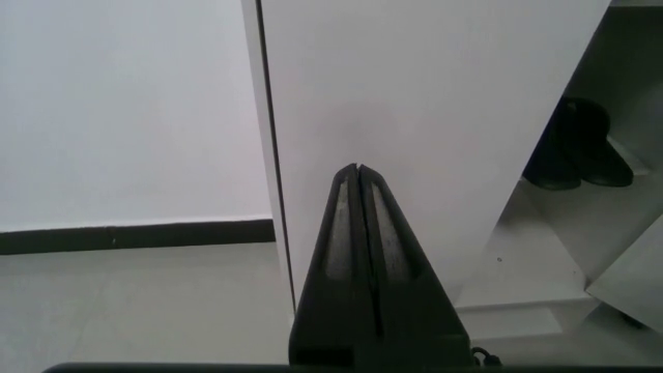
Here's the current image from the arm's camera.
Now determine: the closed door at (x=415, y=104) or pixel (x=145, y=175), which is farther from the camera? pixel (x=145, y=175)
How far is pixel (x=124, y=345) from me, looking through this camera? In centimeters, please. 64.8 cm
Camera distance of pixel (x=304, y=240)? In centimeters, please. 35.0 cm
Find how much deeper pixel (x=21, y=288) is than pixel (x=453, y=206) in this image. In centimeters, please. 37.1 cm
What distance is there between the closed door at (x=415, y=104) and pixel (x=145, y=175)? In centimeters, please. 59.5 cm
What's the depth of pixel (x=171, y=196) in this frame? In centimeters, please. 71.1 cm
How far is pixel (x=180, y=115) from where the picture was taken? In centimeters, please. 58.7 cm
